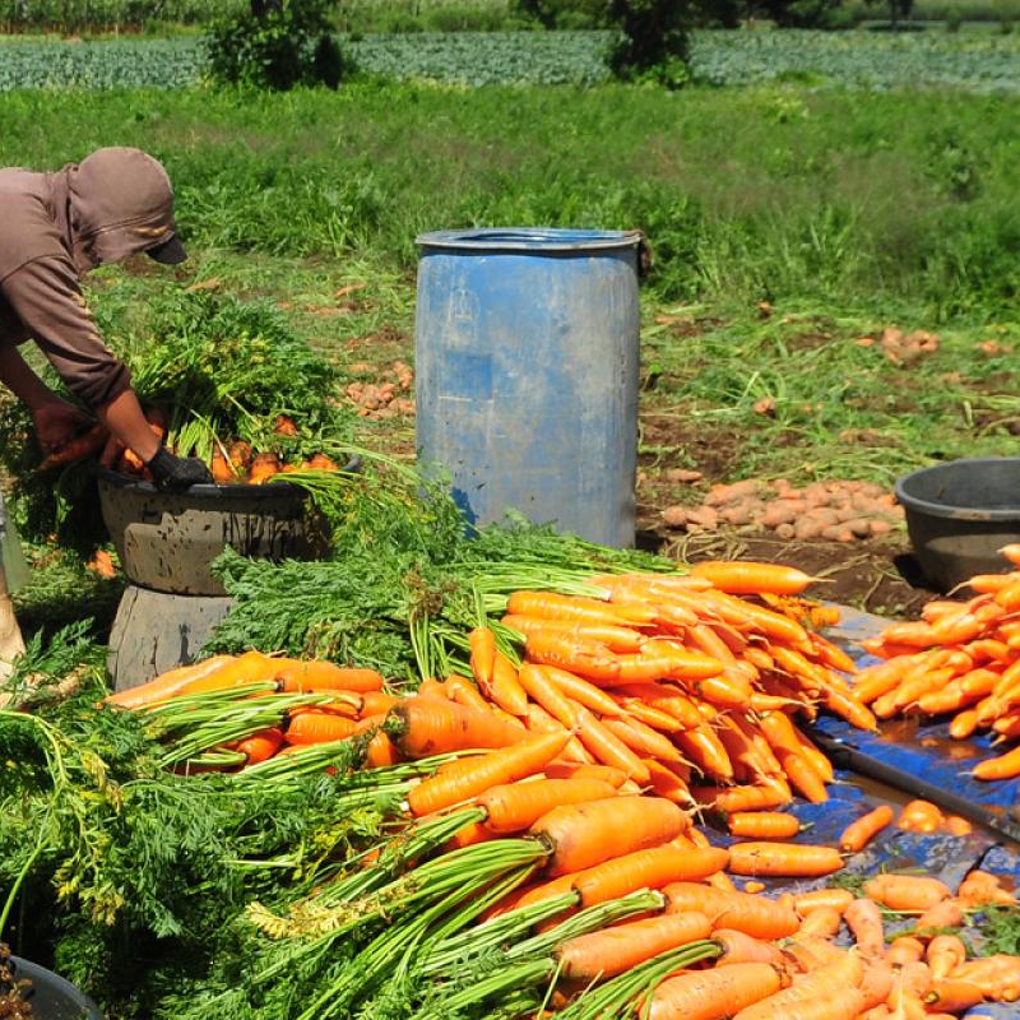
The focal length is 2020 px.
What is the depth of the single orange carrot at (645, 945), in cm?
370.5
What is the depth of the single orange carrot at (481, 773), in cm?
409.0
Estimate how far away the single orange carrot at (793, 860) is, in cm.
449.2
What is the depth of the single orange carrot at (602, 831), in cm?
400.4
